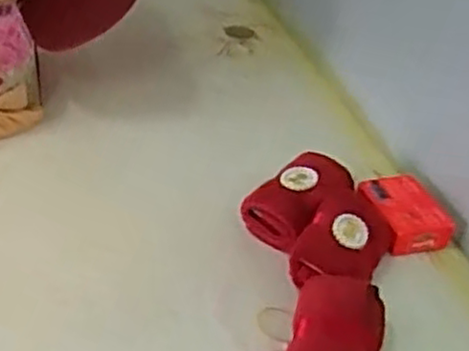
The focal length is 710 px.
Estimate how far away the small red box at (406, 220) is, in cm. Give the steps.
Edge pixels: (392, 175), (429, 251)
Real size: about 9.8 cm
Size in pixels = sqrt((429 - 392)^2 + (251 - 175)^2) = 85 px
Depth = focal length * real size / size in pixels = 710 * 9.8 / 85 = 81.9 cm
